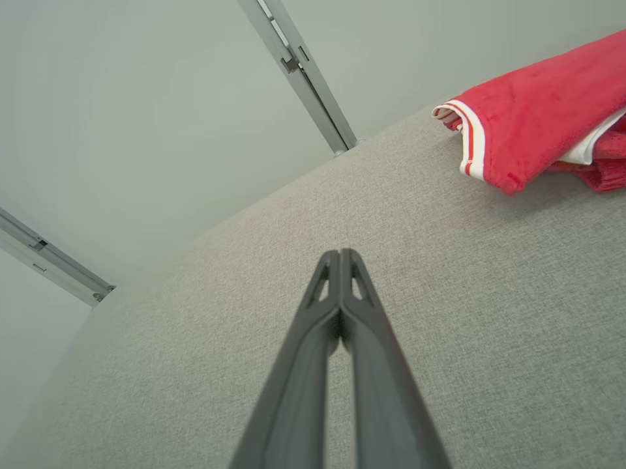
From where this photo was taken, how far away is point [37, 240]? Use centimetres.
Answer: Roughly 108.8 cm.
need distance point [370, 179] to point [105, 192]
Use centimetres.
Answer: Roughly 91.1 cm.
Checking: how far is point [534, 95] from point [246, 135]? Use centimetres.
Answer: Roughly 73.9 cm.
For point [370, 179] and point [105, 192], which is farther from the camera?
Answer: Point [105, 192].
Compare the depth of point [534, 95] and point [17, 318]. Which is farther?
Answer: Point [17, 318].
How much distance separates the camera from point [468, 101]? Use centimetres.
Answer: Roughly 29.5 cm.
Give me the depth of point [246, 135]. Use centimetres.
Answer: Roughly 86.9 cm.
Distance between point [37, 240] and point [17, 318] please
Use centimetres.
Answer: Roughly 30.3 cm.
